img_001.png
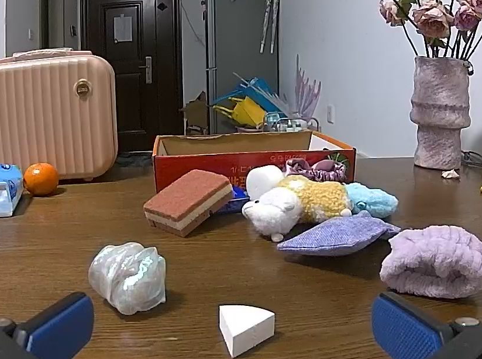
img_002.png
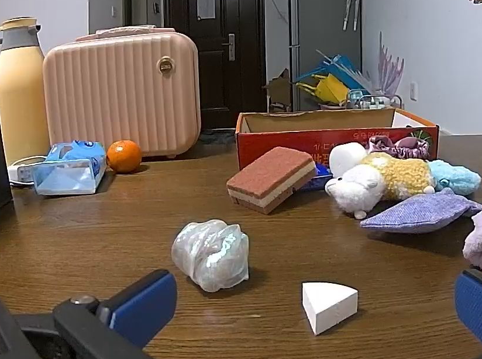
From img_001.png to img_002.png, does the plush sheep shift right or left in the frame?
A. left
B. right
B
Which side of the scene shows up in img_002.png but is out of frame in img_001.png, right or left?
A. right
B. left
B
